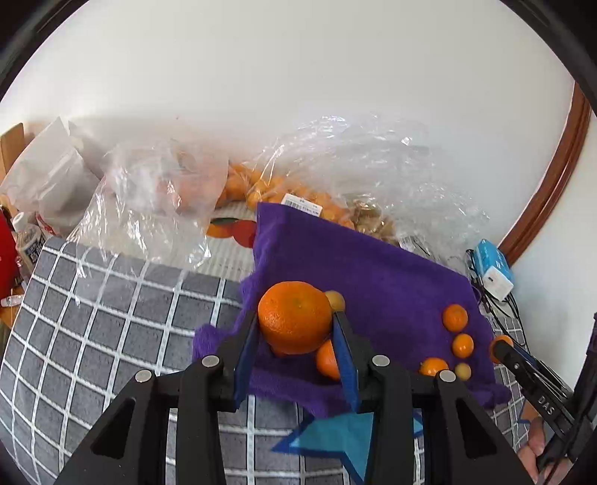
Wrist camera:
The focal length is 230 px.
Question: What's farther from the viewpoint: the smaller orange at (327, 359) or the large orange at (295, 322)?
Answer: The smaller orange.

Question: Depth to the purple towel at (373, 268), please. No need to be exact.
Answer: 0.30 m.

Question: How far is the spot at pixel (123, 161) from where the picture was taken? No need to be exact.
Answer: 0.21 m.

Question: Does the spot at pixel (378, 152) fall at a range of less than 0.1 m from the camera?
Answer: Nope.

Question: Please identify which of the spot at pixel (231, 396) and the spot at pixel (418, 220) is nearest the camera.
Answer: The spot at pixel (231, 396).

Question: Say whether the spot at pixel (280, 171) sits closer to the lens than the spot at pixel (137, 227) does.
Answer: Nope.

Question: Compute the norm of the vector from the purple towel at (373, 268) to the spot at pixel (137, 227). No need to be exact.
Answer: 0.30 m.

